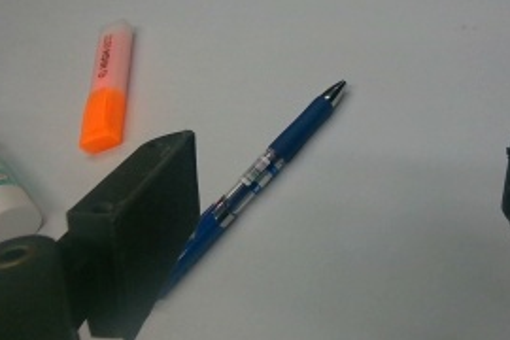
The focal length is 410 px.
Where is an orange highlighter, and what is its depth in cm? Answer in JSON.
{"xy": [106, 104], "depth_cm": 25.8}
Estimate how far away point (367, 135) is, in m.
0.202
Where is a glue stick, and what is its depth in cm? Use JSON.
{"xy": [2, 208], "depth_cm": 21.4}
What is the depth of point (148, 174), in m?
0.075
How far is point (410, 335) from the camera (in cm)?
14.7
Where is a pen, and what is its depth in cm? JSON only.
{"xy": [218, 218], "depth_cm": 19.0}
